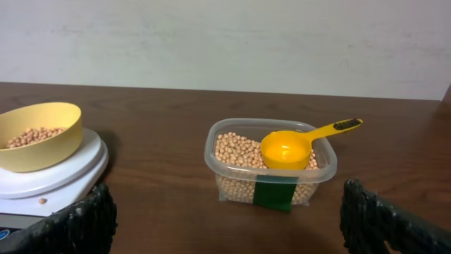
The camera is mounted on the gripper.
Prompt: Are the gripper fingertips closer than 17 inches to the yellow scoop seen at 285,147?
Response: yes

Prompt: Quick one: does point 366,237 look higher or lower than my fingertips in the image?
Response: lower

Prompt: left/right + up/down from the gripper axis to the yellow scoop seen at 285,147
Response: 3.1 inches to the right; 3.1 inches down

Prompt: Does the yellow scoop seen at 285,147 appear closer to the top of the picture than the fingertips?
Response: yes

